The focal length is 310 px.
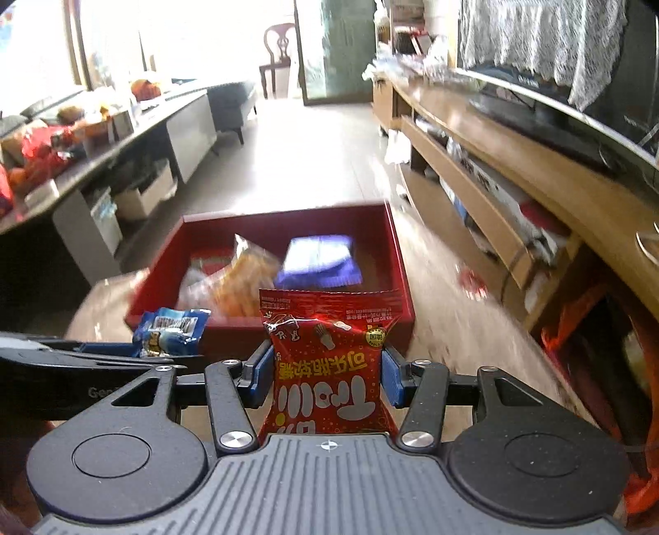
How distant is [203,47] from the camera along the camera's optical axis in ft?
8.35

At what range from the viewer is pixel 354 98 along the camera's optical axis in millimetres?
2344

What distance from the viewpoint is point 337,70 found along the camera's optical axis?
2204 mm

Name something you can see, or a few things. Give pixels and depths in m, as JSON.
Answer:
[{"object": "blue packet", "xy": [170, 331], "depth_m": 0.183}]

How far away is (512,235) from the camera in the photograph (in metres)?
0.36

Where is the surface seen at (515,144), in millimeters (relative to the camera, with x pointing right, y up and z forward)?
(323, 233, 424)

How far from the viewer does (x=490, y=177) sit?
461 millimetres

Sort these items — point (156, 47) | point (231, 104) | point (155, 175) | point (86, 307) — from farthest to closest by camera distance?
point (156, 47), point (231, 104), point (155, 175), point (86, 307)

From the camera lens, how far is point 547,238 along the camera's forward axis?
33.2 cm

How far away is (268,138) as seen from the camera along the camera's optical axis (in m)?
1.67

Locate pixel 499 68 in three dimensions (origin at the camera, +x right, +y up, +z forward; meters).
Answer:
(0.428, 0.529, 0.548)

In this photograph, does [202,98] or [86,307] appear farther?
[202,98]

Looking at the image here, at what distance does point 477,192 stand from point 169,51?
3876mm

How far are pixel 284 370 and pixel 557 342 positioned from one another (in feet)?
1.31

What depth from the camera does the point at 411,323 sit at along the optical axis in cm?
23.8

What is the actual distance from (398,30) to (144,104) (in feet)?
4.46

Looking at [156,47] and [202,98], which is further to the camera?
[156,47]

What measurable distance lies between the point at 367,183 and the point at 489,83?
631 mm
